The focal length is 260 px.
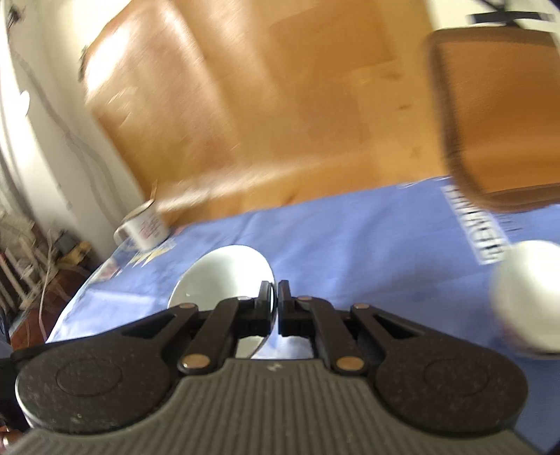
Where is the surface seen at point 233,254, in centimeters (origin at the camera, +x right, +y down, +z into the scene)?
(-2.6, 1.9, 16.9)

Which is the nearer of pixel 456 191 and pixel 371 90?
pixel 456 191

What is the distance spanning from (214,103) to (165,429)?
510 mm

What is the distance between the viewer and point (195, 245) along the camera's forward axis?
1.477 feet

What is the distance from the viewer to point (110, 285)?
1.426ft

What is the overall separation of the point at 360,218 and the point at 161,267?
1.088 ft

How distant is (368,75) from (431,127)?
0.134 meters

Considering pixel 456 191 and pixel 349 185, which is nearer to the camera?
pixel 456 191

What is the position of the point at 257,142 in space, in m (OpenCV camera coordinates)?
(-0.029, -0.156, 0.482)

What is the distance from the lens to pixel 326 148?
0.444m

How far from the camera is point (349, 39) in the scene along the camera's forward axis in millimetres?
321

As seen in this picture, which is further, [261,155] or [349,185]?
[261,155]

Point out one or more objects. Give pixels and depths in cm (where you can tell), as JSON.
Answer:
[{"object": "brown chair seat", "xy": [496, 115]}, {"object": "white enamel mug", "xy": [146, 227], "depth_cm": 51.3}]

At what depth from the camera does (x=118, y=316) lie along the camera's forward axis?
334 mm

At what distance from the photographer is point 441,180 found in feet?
1.081

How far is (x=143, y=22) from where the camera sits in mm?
373

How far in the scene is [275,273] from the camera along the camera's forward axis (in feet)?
0.973

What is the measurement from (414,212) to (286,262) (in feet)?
0.562
